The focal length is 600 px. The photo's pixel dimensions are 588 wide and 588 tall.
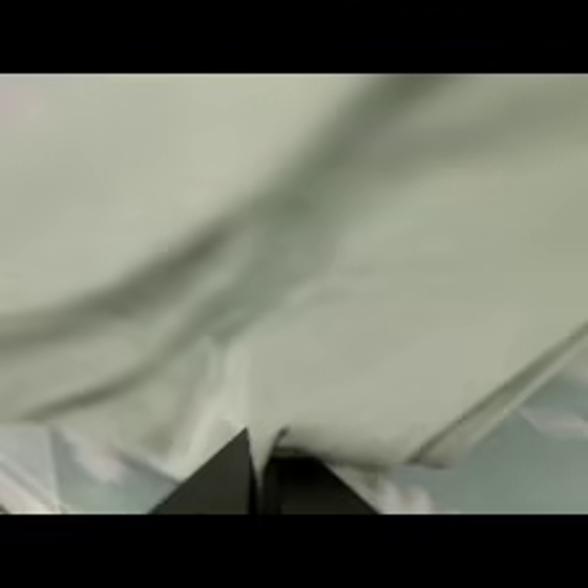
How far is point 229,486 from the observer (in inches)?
5.72

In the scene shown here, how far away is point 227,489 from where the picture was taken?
0.144 meters

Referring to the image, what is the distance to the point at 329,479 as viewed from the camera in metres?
0.150
